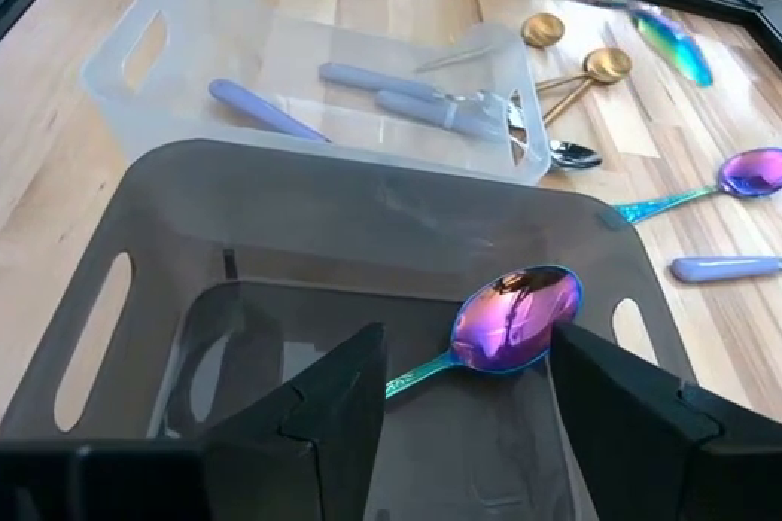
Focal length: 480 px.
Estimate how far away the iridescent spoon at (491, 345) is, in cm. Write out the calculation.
Real size ~ 3.5 cm
Endpoints: (459, 313), (515, 370)
Size in pixels = sqrt((515 - 459)**2 + (370 - 313)**2) = 80 px
Depth = focal length * real size / size in pixels = 480 * 3.5 / 80 = 21.0 cm
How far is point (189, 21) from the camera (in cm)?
34.7
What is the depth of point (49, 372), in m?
0.123
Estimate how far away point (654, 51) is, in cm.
51.9
